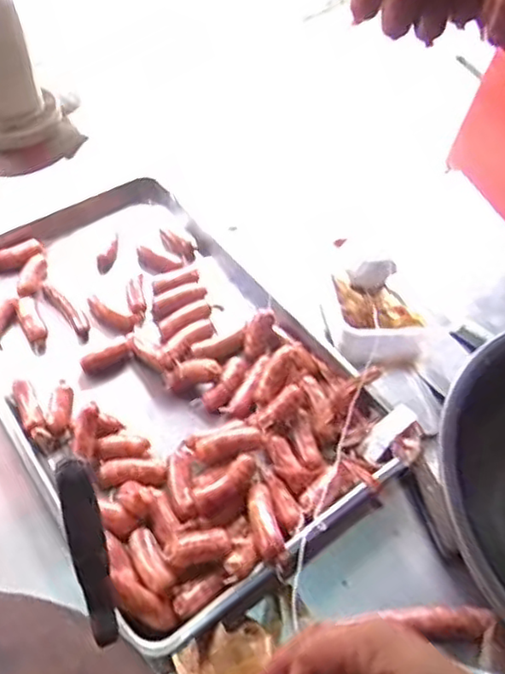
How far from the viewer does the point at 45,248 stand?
0.940 meters

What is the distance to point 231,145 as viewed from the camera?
1.044 metres

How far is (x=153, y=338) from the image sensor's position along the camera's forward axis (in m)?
0.883

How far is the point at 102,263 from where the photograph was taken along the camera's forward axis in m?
0.941

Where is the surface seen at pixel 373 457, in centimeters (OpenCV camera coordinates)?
(13.4, 13.2, 79.1)

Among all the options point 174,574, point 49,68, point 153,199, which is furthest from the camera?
point 49,68

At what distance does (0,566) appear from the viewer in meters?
0.679

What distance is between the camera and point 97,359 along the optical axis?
0.843 m

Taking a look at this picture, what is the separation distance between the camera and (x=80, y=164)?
1.245m

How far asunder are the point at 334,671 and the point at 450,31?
539mm

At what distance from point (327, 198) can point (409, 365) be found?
265mm

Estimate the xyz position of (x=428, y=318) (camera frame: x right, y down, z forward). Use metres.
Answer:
(0.237, -0.029, 0.929)

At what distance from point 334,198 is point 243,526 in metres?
0.477

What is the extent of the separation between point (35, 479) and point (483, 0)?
649mm

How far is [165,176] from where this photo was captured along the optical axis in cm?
116.8

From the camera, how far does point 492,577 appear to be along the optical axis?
2.081 ft

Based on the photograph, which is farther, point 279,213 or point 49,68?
point 49,68

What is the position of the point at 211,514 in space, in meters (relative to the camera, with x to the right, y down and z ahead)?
(-0.047, 0.186, 0.732)

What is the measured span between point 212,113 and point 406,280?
1.350 ft

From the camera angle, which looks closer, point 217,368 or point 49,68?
point 217,368

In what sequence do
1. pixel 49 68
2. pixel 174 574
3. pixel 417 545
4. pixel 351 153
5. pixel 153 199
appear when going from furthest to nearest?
pixel 49 68 → pixel 153 199 → pixel 351 153 → pixel 417 545 → pixel 174 574

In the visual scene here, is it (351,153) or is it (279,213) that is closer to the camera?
(351,153)

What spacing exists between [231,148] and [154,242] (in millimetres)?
217
